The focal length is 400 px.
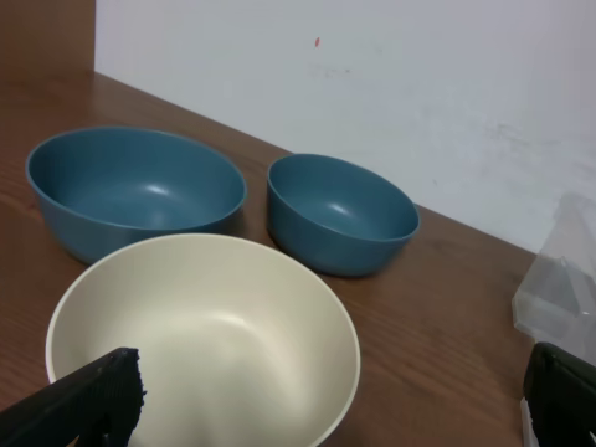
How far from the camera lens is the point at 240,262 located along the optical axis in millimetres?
300

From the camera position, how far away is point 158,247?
282 mm

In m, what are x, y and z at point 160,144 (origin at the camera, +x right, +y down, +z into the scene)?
(-0.136, -0.078, 0.411)

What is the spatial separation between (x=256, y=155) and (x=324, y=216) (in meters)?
0.163

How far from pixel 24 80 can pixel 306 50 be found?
1.285ft

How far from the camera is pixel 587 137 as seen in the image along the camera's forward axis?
0.487m

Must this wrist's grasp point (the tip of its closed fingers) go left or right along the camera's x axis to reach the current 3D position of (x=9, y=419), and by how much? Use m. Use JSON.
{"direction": "left", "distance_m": 0.051}

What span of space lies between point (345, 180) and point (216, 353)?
0.274 m

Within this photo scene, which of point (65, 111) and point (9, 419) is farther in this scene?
point (65, 111)

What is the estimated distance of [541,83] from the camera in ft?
1.570

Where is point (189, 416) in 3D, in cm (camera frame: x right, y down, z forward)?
(-6.4, 11.5, 24.4)

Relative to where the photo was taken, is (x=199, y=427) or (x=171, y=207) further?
(x=171, y=207)

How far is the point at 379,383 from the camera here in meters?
0.308

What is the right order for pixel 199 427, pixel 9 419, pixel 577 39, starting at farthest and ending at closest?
pixel 577 39 → pixel 199 427 → pixel 9 419

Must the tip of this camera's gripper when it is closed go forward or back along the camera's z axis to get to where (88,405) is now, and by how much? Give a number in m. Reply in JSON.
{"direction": "back", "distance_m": 0.017}

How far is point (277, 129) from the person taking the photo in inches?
24.47

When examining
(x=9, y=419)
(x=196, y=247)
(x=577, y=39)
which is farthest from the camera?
(x=577, y=39)

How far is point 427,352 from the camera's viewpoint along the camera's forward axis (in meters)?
0.350

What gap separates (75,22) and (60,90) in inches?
4.32

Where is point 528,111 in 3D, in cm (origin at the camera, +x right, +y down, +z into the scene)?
(29.6, -14.5, 49.6)

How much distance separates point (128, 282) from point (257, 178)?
11.27 inches

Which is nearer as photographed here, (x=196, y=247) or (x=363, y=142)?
(x=196, y=247)

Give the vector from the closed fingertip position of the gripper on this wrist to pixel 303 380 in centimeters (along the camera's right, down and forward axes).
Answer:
(-0.2, 7.1, 17.5)

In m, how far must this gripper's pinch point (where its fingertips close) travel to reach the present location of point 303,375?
0.190

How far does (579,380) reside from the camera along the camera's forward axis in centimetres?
6.6

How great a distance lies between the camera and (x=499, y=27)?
46.9 centimetres

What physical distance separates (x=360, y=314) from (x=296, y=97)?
352 mm
